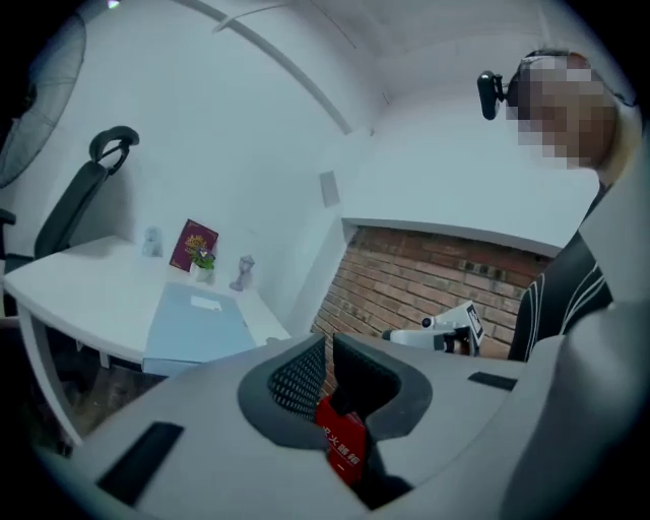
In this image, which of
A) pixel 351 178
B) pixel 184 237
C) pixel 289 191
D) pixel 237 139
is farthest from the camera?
pixel 351 178

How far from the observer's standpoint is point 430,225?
2.001 feet

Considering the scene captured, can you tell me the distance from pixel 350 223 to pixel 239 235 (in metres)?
0.693

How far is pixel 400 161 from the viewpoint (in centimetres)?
82.3

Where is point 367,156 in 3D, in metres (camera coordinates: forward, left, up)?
(1.071, -0.332, 0.810)

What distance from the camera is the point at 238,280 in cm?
72.6

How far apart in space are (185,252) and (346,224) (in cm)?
92.4

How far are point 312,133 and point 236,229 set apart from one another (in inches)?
31.23

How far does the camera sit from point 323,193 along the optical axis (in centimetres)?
101.8

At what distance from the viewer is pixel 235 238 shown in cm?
72.9

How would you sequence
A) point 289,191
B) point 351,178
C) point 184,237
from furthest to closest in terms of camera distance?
point 351,178, point 289,191, point 184,237

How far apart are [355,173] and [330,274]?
0.821 metres

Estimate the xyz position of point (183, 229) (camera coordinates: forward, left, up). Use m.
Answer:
(0.520, 0.619, 0.127)

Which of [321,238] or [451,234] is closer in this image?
[451,234]

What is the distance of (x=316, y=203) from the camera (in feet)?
3.313

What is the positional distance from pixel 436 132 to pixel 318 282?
50.81 inches

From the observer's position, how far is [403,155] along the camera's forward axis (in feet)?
2.710

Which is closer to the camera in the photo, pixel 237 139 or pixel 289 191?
pixel 237 139

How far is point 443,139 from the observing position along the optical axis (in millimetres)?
664

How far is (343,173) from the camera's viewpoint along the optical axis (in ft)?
3.066

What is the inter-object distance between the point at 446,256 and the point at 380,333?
489 millimetres

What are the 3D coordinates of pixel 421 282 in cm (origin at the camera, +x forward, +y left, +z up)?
(65.1, -45.6, -11.7)

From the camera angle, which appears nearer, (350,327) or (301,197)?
(350,327)
